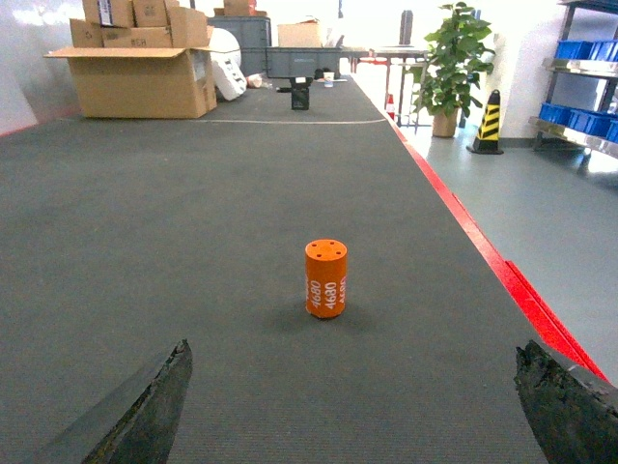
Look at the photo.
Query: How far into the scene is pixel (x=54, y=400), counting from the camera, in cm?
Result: 33.1
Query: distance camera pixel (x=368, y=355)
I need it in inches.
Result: 14.9
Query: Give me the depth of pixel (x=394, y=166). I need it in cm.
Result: 93.9
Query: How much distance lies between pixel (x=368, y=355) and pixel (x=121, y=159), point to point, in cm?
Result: 88.9
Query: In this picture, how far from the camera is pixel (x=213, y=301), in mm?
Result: 456
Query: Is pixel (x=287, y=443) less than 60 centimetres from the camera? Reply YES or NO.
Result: YES
